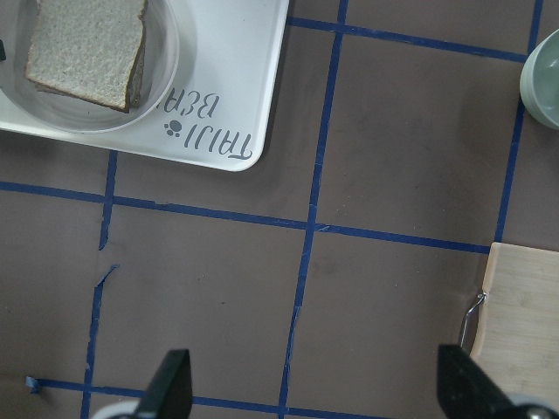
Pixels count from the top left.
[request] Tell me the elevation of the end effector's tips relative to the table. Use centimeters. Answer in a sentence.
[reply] The tool tip's height over the table is 33.5 centimeters.
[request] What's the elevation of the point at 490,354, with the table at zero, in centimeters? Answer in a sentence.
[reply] Measured up from the table, the point at 490,354 is at 1.6 centimeters.
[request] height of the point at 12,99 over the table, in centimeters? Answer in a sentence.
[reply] Relative to the table, the height of the point at 12,99 is 1.9 centimeters.
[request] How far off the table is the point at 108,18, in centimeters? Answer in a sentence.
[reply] Measured up from the table, the point at 108,18 is at 3.8 centimeters.
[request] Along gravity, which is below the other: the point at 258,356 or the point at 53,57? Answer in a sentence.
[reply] Of the point at 258,356 and the point at 53,57, the point at 258,356 is lower.
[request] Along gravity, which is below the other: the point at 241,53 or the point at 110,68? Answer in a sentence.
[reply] Of the point at 241,53 and the point at 110,68, the point at 241,53 is lower.
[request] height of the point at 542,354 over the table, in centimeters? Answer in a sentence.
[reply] Relative to the table, the height of the point at 542,354 is 1.7 centimeters.
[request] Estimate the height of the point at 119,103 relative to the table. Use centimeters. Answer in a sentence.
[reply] Measured up from the table, the point at 119,103 is at 3.7 centimeters.
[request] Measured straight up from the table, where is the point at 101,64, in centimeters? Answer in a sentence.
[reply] The point at 101,64 is 3.4 centimeters above the table.
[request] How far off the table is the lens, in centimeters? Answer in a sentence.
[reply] The camera is 48.9 centimeters above the table.
